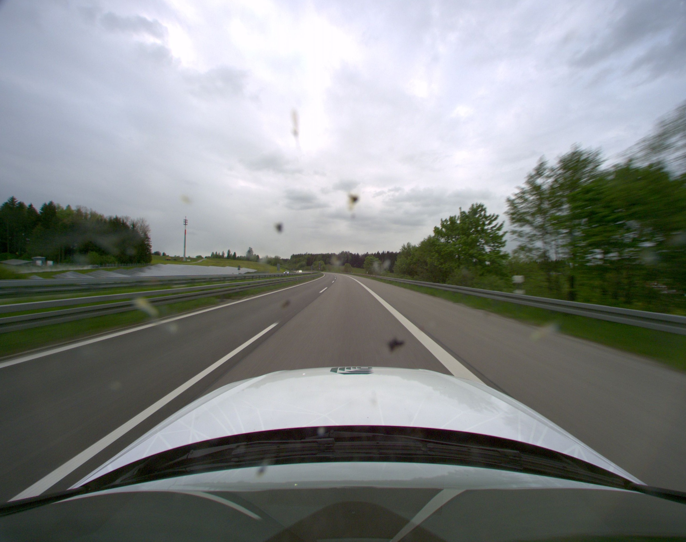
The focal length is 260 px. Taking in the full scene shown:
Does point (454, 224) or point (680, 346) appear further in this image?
point (454, 224)

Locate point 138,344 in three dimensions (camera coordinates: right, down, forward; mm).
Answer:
(-4618, 1631, 5673)

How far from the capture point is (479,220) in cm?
2910

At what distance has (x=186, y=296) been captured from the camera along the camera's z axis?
11.0 m

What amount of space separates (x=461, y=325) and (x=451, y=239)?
89.7ft

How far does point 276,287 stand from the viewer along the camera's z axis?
2318cm

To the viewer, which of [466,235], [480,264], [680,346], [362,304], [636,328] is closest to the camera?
[680,346]

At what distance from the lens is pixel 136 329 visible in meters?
7.26

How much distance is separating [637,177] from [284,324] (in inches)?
541

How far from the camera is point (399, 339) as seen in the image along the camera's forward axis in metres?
5.65

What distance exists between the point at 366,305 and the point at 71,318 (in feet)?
30.9

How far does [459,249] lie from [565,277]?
41.3 ft

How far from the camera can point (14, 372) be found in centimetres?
410

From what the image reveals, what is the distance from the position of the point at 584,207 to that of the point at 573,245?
2062mm

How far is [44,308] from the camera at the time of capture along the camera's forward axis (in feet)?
21.5

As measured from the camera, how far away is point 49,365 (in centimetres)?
441

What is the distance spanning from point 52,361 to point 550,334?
10113 mm

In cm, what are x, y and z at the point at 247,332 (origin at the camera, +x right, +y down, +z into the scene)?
(-260, 159, 664)

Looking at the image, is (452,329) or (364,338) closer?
(364,338)

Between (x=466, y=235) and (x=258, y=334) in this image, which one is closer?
(x=258, y=334)

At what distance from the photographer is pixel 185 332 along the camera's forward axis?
679 cm

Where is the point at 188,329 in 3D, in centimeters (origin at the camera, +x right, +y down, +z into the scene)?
(-441, 164, 713)

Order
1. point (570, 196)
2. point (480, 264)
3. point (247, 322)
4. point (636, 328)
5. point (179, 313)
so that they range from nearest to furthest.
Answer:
1. point (636, 328)
2. point (247, 322)
3. point (179, 313)
4. point (570, 196)
5. point (480, 264)
